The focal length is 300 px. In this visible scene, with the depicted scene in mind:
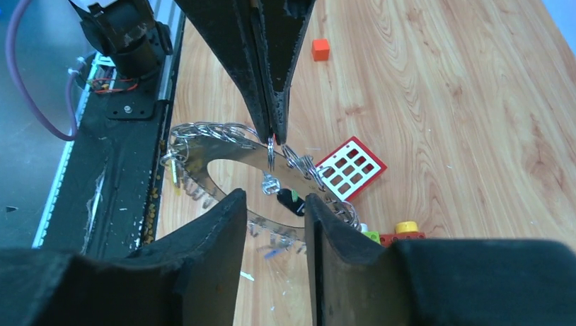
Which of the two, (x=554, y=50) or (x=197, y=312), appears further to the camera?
(x=554, y=50)

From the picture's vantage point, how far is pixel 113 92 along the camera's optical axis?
0.47 m

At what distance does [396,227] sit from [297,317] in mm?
163

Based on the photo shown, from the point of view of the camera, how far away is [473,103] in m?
0.49

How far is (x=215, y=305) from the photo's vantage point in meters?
0.08

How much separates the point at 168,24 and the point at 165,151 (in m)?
0.26

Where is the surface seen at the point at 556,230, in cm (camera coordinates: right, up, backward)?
(36.2, -9.1, -40.7)

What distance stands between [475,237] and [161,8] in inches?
25.62

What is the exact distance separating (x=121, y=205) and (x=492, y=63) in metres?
0.64

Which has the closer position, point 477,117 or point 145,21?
point 145,21

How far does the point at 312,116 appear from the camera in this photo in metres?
0.47

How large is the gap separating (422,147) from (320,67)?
0.21 meters

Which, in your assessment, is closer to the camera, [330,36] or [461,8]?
[330,36]

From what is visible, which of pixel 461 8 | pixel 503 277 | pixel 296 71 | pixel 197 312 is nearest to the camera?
pixel 503 277

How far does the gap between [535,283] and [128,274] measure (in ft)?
0.16

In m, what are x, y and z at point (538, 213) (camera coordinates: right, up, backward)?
(0.346, -0.069, -0.416)

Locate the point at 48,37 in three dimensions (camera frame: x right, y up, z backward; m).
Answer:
(-0.418, 0.219, -0.522)

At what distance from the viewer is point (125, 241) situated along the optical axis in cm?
38.2

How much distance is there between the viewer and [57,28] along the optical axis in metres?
0.53

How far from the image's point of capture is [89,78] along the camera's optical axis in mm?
486

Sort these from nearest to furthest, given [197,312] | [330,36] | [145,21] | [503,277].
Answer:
[503,277] → [197,312] → [145,21] → [330,36]

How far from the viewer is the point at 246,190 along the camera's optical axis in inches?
16.39

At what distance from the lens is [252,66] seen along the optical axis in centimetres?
10.7
